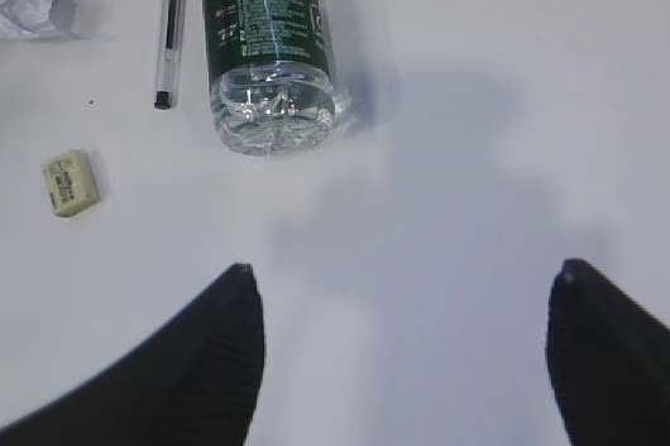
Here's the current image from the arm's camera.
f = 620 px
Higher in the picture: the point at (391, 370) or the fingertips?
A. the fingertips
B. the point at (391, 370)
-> A
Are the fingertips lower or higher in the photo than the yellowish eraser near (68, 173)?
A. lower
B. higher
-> A
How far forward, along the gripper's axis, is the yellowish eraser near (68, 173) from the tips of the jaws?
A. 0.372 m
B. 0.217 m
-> B
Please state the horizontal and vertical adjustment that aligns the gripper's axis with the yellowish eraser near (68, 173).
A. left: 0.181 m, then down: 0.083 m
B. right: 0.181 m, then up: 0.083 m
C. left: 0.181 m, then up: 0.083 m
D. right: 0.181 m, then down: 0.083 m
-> A
